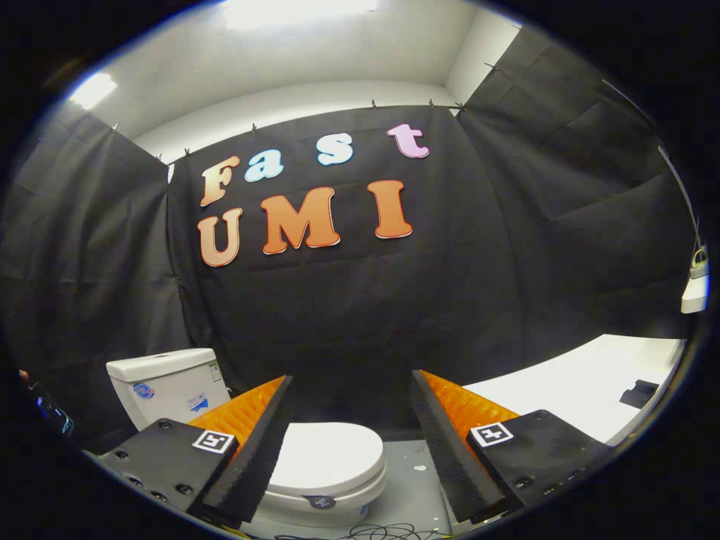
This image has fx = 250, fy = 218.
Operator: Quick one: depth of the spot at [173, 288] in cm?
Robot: 124.1
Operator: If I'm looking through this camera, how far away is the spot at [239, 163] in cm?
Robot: 135.5
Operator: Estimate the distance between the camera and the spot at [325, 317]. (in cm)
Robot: 116.1
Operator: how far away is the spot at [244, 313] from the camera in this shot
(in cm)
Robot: 122.4
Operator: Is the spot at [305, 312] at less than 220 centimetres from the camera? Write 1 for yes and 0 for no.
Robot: 1
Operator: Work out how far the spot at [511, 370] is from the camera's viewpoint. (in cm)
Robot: 100.7
